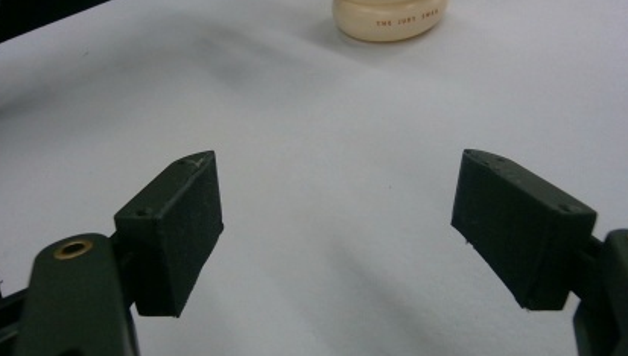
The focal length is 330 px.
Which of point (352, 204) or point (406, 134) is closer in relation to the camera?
point (352, 204)

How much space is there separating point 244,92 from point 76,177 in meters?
0.14

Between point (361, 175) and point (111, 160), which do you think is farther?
point (111, 160)

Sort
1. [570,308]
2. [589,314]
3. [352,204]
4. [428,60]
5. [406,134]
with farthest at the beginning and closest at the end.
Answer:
[428,60] > [406,134] > [352,204] > [570,308] > [589,314]

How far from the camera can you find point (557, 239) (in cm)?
7.1

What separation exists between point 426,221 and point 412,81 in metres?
0.12

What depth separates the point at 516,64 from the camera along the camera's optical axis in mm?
243

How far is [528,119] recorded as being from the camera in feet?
0.67

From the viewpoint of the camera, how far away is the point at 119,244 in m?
0.07

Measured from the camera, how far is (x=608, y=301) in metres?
0.06

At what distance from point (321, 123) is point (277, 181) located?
0.187ft

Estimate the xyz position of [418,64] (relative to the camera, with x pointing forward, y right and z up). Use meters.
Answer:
(0.261, 0.083, 0.090)

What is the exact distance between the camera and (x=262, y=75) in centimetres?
28.5

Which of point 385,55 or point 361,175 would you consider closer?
point 361,175

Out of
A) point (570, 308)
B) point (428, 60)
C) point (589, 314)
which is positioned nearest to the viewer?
point (589, 314)

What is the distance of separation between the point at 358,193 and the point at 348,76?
4.71 inches

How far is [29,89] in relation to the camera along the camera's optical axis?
0.34 meters

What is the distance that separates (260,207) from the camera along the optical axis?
0.19m

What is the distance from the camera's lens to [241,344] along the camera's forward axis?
0.467 ft

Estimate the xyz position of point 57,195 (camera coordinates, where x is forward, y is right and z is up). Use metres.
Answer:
(0.225, -0.176, -0.012)

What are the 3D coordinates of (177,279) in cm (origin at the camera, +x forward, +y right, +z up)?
(7.5, -3.1, -2.3)

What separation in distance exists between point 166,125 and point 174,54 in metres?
0.12

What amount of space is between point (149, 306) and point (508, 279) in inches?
3.44
